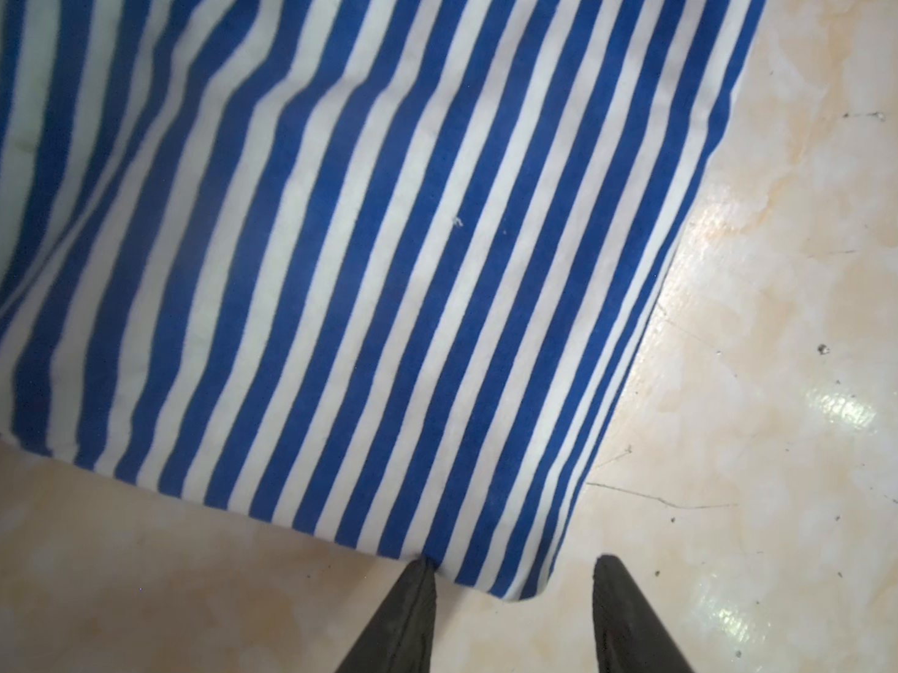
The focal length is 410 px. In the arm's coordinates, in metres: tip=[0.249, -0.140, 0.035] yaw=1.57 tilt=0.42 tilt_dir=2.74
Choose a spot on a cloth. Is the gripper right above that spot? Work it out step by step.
Cloth: pixel (361, 287)
Going straight down, the gripper lands at: (491, 532)
Gap right in the image ≈ -0.031 m
Gap up in the image ≈ 0.065 m
Image right, in the arm's axes = (cos(yaw), sin(yaw)) = (cos(1.57), sin(1.57)) = (0.001, 1.000)
Image up, in the arm's axes = (-sin(yaw), cos(yaw)) = (-1.000, 0.001)
Move = gap right * image right + gap up * image up = -0.031 * (0.001, 1.000) + 0.065 * (-1.000, 0.001) = (-0.065, -0.031) m
Goal = tip + move = (0.249, -0.140) + (-0.065, -0.031) = (0.184, -0.171) m
Length of the move = sqrt((-0.065)^2 + (-0.031)^2) = 0.072 m
Lined up (within 0.02 m)? 0.072 >= 0.02, so no
